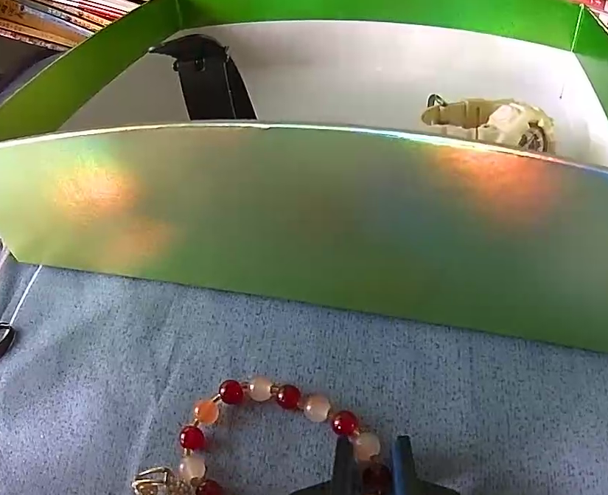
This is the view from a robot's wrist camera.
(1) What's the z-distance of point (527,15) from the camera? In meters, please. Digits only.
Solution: 0.230
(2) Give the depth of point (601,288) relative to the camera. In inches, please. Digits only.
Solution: 4.4
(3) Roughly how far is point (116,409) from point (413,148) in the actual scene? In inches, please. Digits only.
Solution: 5.0
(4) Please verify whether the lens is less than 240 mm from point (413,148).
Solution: yes
